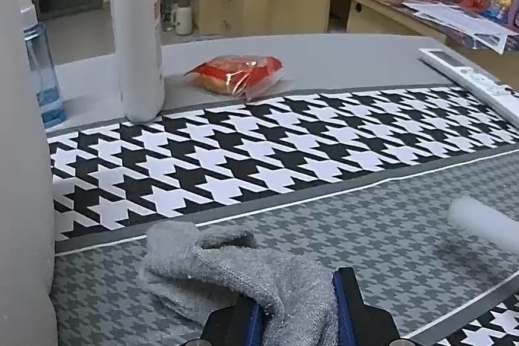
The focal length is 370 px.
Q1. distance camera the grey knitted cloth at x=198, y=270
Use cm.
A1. Approximately 10.1 cm.

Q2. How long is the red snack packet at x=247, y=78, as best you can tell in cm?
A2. Approximately 7.9 cm.

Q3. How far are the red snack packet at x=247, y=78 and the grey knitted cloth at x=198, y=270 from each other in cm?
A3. Approximately 23.4 cm.

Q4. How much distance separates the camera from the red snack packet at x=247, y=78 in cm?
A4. Approximately 30.3 cm.

